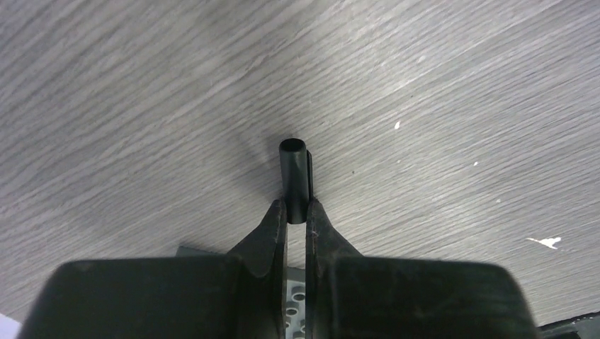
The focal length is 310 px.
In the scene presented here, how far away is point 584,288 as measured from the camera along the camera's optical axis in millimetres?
201

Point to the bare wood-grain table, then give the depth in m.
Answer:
(453, 105), 0.124 m

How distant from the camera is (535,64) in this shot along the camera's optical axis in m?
0.115

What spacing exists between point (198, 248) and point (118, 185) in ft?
0.173

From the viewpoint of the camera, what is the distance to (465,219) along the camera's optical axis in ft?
0.529

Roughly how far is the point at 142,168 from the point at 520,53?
0.160 metres

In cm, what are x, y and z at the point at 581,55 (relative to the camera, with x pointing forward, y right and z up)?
(11.4, 10.6, 4.3)

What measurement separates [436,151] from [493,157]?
28 mm

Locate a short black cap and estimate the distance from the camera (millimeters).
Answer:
(295, 165), 122 millimeters

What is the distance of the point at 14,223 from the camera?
5.99 inches

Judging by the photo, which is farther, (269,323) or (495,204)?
(495,204)

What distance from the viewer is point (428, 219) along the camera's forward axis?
0.526 ft

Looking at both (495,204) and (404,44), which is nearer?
(404,44)

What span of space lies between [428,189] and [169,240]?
0.445 ft

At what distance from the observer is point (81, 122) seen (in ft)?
0.402

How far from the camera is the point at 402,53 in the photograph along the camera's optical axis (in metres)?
0.112

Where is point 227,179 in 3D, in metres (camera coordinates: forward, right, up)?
(0.141, -0.034, -0.005)

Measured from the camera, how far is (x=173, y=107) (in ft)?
0.394

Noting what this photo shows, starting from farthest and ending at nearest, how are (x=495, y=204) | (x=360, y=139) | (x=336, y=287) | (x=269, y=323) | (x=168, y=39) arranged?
(x=495, y=204) → (x=360, y=139) → (x=168, y=39) → (x=269, y=323) → (x=336, y=287)
